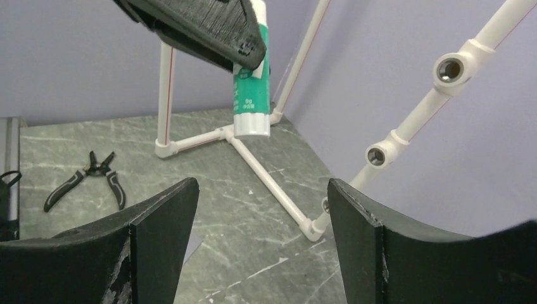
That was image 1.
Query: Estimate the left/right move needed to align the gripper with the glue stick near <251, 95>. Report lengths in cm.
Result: 0.5 cm to the left, more or less.
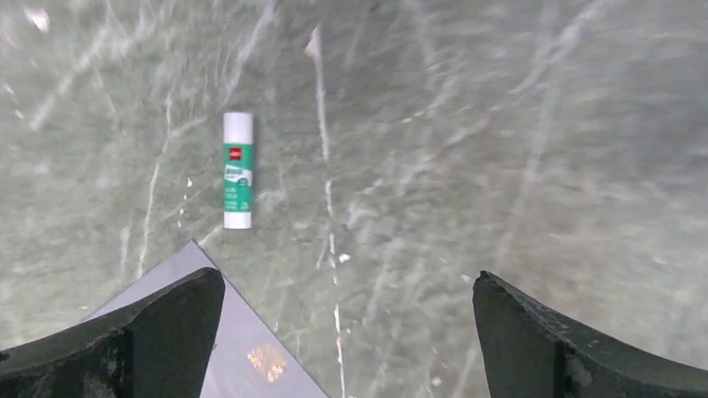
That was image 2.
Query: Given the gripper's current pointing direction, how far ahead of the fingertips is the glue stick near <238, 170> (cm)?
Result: Around 14.9 cm forward.
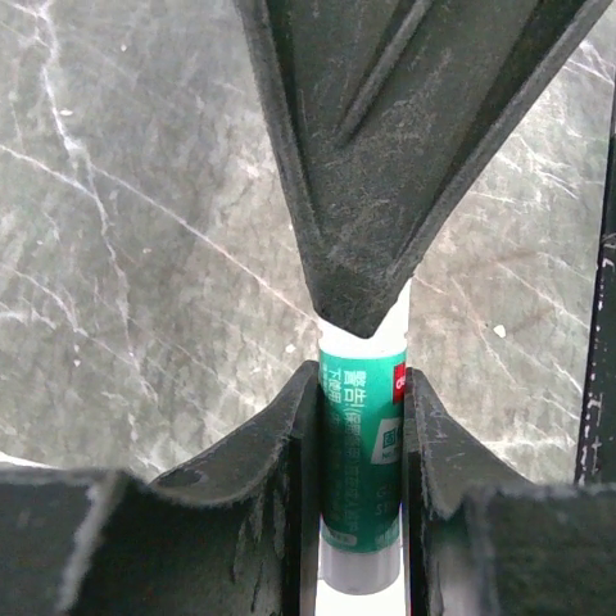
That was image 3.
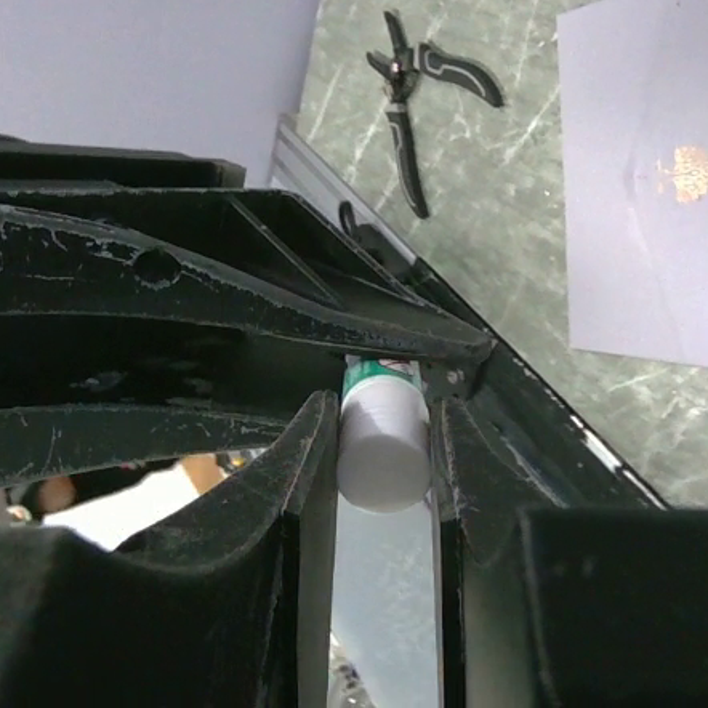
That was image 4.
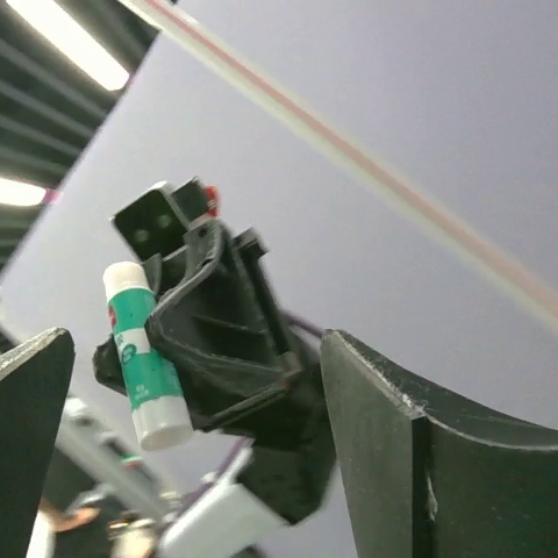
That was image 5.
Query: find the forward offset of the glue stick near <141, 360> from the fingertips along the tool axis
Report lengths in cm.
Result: Looks like 1.2 cm.
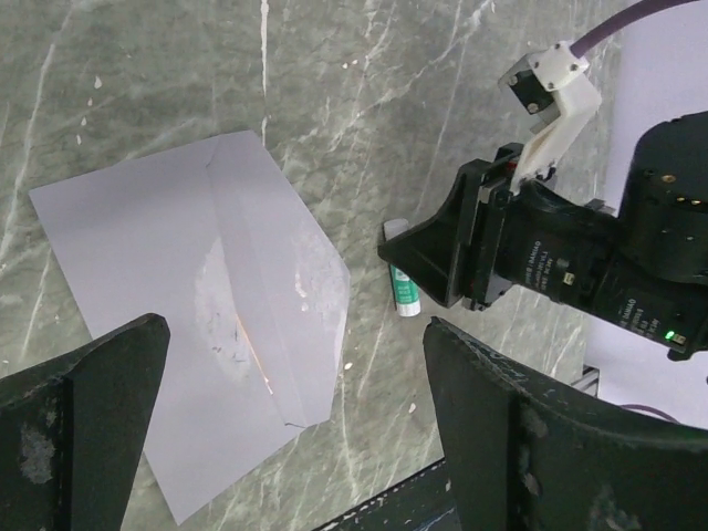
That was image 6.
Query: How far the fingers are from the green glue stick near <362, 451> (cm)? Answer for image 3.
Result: The gap is 6.1 cm.
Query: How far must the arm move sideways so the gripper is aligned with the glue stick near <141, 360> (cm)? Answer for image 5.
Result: For the glue stick near <141, 360>: 2.2 cm to the left.
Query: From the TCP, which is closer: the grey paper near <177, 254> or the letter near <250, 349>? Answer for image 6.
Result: The closer one is the grey paper.
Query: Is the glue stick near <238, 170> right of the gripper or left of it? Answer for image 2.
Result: Pretty sure it's left.
